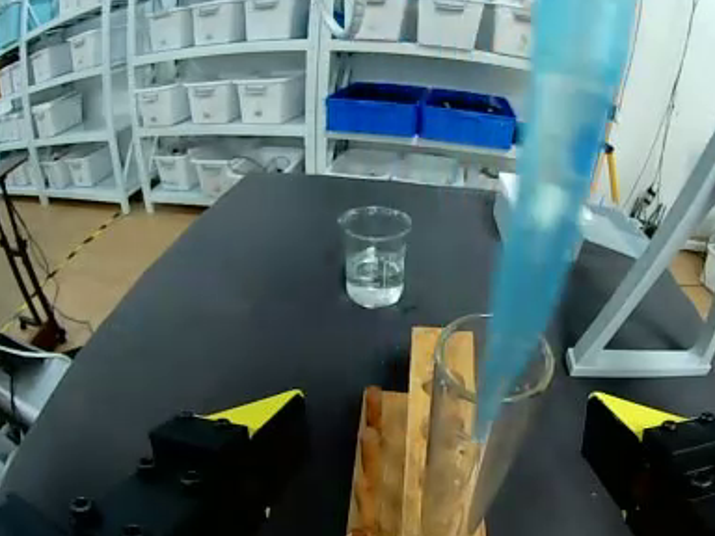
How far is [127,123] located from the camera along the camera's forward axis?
2205 mm

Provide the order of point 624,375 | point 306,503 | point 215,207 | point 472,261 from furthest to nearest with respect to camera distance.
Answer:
point 215,207 > point 472,261 > point 624,375 > point 306,503

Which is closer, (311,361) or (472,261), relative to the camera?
(311,361)

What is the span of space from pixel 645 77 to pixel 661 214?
97.5 centimetres

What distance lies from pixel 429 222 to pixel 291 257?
0.654 feet

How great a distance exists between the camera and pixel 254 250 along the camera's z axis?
18.93 inches

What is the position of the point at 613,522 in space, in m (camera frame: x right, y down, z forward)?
(0.161, 0.179, 0.183)

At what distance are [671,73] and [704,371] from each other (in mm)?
2354

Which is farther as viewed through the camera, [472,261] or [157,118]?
[157,118]

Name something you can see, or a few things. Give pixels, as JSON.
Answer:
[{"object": "tube", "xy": [445, 497]}]

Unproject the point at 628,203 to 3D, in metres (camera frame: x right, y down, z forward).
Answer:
(1.747, -0.428, 2.101)

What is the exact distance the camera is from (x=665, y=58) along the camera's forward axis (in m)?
1.534

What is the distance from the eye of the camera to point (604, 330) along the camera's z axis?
26.9cm

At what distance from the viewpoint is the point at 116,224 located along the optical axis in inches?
85.68

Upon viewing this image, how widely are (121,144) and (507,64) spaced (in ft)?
7.980

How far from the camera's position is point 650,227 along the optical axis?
2002mm

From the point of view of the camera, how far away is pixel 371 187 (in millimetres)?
640

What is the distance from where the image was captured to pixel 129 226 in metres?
2.141
